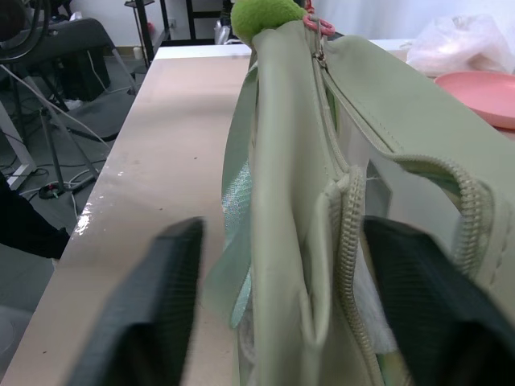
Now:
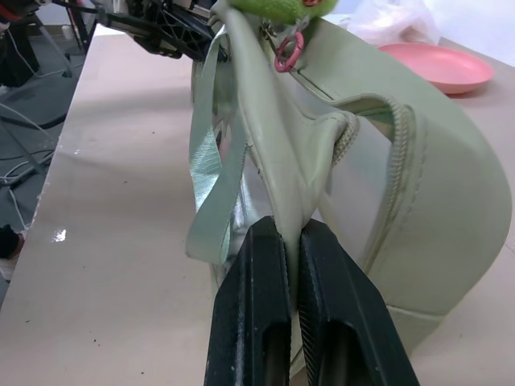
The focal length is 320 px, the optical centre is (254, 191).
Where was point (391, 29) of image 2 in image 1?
[457, 56]
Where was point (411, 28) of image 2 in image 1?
[481, 55]
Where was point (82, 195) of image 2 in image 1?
[118, 219]
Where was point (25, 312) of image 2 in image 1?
[46, 339]
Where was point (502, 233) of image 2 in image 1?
out of view
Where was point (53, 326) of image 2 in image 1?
[68, 359]
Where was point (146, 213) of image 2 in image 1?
hidden
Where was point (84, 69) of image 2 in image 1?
[140, 91]
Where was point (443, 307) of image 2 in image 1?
out of view
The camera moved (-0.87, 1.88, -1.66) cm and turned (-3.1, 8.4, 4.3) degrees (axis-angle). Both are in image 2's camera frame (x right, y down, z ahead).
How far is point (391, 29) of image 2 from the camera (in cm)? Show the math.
In image 1: (457, 56)
Lens distortion: small
With the camera's turn undone = (457, 56) rotated by (3.1, -8.4, -4.3) degrees = (390, 34)
Disparity in y = 34 - 29 = 5 px, too small to triangulate
Depth ≈ 62.0 cm
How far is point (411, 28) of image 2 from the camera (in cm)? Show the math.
In image 1: (481, 55)
Lens distortion: small
With the camera's turn undone = (481, 55) rotated by (3.1, -8.4, -4.3) degrees = (411, 33)
Disparity in y = 33 - 28 = 5 px, too small to triangulate
Depth ≈ 62.2 cm
